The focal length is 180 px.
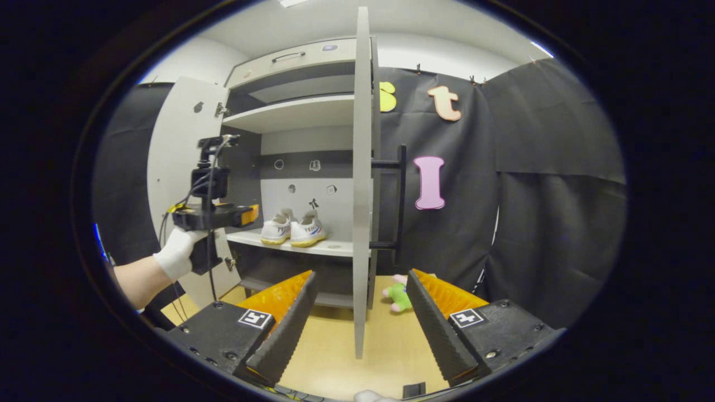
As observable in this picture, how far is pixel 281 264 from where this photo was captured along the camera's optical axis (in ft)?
2.211

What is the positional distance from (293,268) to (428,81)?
1350mm

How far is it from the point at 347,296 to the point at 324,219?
37.4 cm

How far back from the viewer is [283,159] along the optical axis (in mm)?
701

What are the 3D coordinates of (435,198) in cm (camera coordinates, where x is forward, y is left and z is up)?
(87.6, -40.8, 3.9)

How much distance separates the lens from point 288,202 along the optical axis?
0.738 m

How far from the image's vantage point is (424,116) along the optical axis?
2.687 ft

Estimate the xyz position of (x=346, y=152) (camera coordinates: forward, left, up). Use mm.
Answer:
(682, 48, 236)

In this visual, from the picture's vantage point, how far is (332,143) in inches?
26.73

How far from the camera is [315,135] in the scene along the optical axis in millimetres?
677

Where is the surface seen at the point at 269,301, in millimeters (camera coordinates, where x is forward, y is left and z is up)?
(87, 56, -69)

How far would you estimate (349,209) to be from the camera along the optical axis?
2.375 ft

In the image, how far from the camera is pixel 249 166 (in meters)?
0.624

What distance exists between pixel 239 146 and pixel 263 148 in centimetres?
16.4

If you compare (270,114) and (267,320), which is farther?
(270,114)

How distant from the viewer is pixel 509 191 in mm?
699

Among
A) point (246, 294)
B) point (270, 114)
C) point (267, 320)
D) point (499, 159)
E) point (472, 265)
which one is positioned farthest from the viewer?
point (472, 265)

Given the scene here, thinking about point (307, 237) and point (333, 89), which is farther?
point (333, 89)

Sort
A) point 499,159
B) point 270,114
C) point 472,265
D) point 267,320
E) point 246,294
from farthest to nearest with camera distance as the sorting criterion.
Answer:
point 472,265 > point 499,159 > point 246,294 > point 270,114 > point 267,320

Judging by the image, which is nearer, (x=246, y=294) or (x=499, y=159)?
(x=246, y=294)

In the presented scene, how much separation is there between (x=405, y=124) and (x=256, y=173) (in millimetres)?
794

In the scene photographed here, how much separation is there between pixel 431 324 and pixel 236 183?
70.8cm

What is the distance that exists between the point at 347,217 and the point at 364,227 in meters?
0.569
